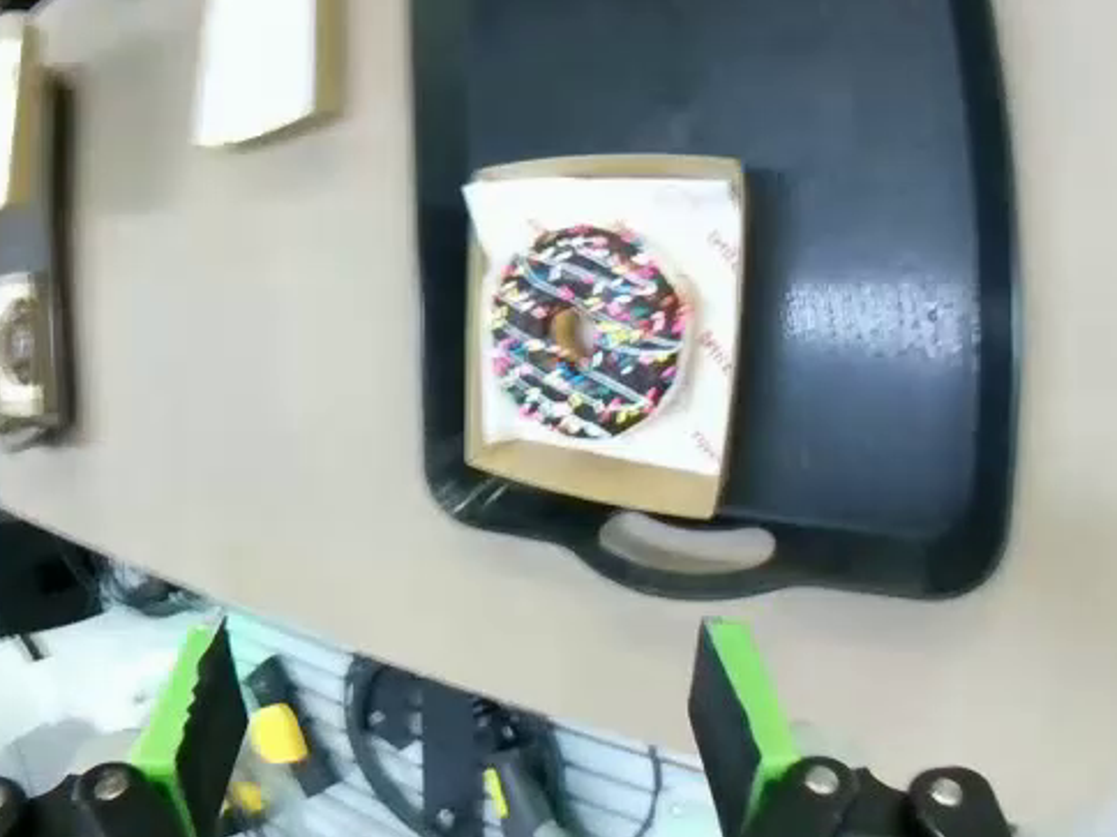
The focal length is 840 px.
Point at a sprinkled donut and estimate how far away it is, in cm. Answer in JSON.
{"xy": [587, 312], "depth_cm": 34.9}
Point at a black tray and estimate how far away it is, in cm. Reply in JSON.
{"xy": [771, 3], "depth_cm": 31.5}
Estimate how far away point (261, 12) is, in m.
0.52
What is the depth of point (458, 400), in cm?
43.8
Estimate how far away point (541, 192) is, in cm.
36.7
